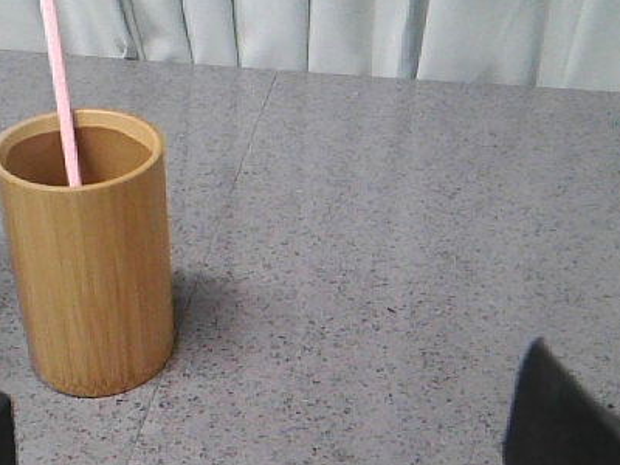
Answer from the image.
How far away does the bamboo cylinder at (84, 253) sit from the point where this was shot (cm)? No need to be exact. Leave out the unit. 34
need distance the bamboo cylinder at (84, 253) to the point at (245, 420)
(in cm) No need to be exact. Leave out the unit. 12
Need depth of the point at (203, 44) from the camera. (in cm) No need to be exact. Leave out the unit. 77
